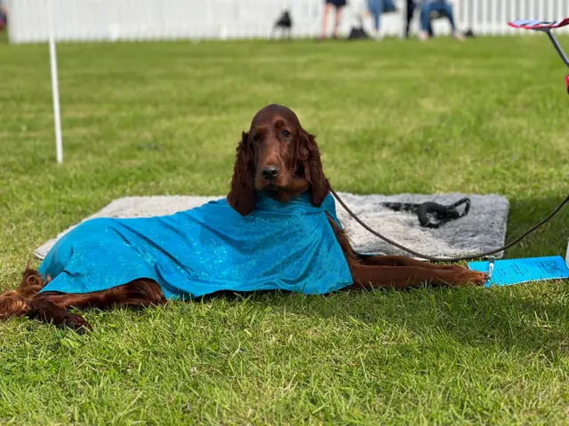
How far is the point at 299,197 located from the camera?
13.0ft

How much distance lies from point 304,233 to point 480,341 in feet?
3.51

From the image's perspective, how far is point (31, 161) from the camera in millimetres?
7520

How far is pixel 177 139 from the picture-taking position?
8.44 meters

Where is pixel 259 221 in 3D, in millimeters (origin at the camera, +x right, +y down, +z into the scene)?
(-129, 43, 3980)

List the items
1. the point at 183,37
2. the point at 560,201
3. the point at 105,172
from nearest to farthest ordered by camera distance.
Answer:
the point at 560,201 < the point at 105,172 < the point at 183,37

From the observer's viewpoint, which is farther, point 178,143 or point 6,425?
point 178,143

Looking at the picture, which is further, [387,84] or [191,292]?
[387,84]

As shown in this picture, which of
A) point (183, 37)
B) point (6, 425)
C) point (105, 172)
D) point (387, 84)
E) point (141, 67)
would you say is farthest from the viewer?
point (183, 37)

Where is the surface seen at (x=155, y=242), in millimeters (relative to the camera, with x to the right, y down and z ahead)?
(-652, 150, 3930)

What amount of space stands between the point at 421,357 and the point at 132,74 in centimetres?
1205

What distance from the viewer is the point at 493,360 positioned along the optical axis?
3061 mm

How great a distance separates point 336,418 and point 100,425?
2.73 feet

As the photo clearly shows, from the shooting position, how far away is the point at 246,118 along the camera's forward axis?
953 centimetres

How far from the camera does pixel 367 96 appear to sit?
10695mm

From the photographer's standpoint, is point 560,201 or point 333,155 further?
point 333,155

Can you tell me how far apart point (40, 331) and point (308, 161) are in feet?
4.98

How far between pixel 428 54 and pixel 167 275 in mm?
12198

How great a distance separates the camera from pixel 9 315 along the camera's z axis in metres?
3.74

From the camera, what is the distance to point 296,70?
13.8m

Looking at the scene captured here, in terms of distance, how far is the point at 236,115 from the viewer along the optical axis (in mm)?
9758

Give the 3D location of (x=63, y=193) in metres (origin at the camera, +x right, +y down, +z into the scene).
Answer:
(-1.81, -0.16, 6.40)

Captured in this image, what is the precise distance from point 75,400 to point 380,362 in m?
1.20
